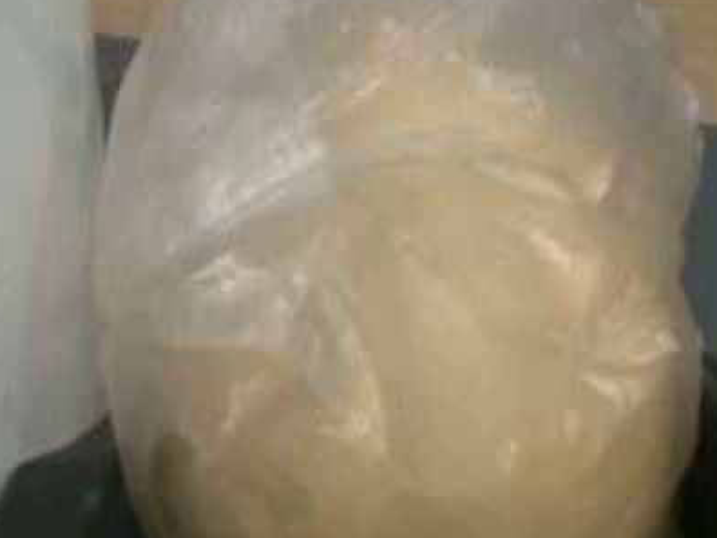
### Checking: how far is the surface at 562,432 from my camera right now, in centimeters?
10.3 cm

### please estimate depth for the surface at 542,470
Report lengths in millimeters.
102 mm

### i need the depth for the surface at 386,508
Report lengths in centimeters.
10.0 cm

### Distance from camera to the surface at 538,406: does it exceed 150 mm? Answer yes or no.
no

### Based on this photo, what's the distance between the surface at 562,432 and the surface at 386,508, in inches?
0.9 in

